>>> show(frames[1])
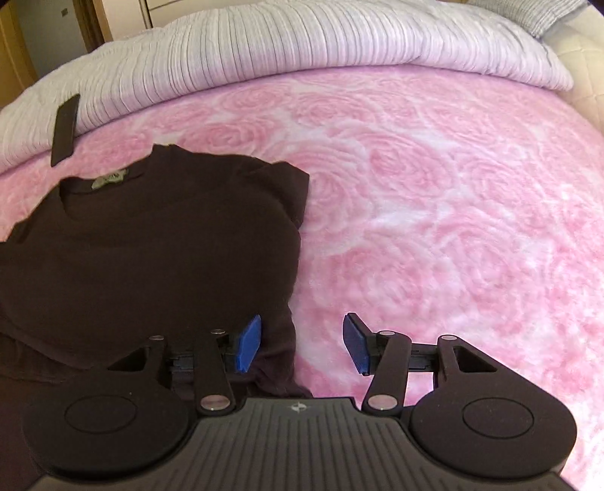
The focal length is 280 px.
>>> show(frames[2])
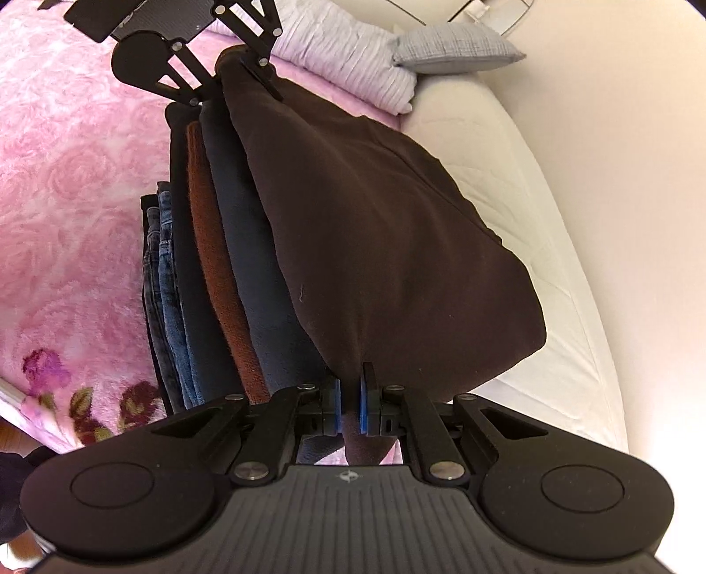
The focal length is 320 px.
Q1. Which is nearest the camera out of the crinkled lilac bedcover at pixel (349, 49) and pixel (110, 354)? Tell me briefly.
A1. Closer: pixel (110, 354)

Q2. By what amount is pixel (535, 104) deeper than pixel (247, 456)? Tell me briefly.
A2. by 72.2 centimetres

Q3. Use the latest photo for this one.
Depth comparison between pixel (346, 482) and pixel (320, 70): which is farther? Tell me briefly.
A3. The more distant is pixel (320, 70).

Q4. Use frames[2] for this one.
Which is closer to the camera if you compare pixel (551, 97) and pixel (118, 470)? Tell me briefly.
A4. Pixel (118, 470) is closer to the camera.

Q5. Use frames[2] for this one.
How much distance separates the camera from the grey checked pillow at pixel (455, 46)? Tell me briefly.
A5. 76.6 centimetres or so.

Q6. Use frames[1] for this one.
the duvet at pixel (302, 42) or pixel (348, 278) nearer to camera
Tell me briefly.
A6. Should be pixel (348, 278).

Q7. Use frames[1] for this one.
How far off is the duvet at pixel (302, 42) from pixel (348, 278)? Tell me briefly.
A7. That's roughly 43.1 centimetres.

